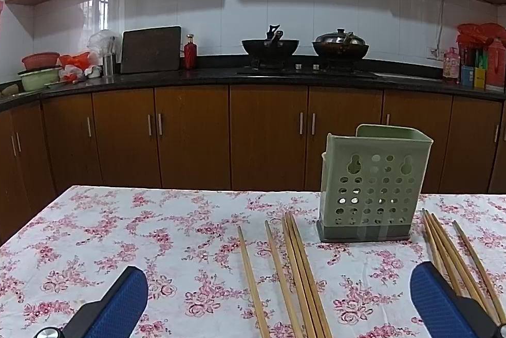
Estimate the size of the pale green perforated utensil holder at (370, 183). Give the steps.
True size ≈ 15.5 cm
Edges: (370, 240), (379, 124)
Size in the image = √((379 − 370)² + (240 − 124)²) = 116 px
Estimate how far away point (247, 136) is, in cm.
153.3
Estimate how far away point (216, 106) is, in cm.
147.2
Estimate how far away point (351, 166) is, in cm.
36.4
